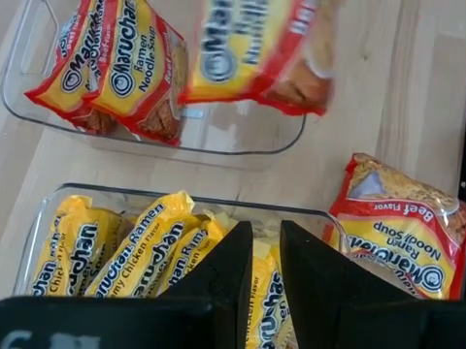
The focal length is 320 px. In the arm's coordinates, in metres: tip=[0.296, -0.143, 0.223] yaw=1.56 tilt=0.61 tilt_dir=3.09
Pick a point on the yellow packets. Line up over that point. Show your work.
Yellow packets: at (130, 257)
Going straight down, the gripper lands at: (238, 251)
Offset right in the image ≈ -0.083 m
Offset up in the image ≈ -0.008 m
Image right, in the arm's axes = (cos(yaw), sin(yaw)) = (cos(1.56), sin(1.56)) = (0.011, 1.000)
Image up, in the arm's axes = (-sin(yaw), cos(yaw)) = (-1.000, 0.011)
Move = offset right × image right + offset up × image up = -0.083 × (0.011, 1.000) + (-0.008) × (-1.000, 0.011) = (0.007, -0.083) m
Goal = tip + move = (0.296, -0.143) + (0.007, -0.083) = (0.303, -0.226) m
Length of the move = √(0.007² + (-0.083)²) = 0.083 m
Already lined up (within 0.02 m)? 0.083 ≥ 0.02, so no
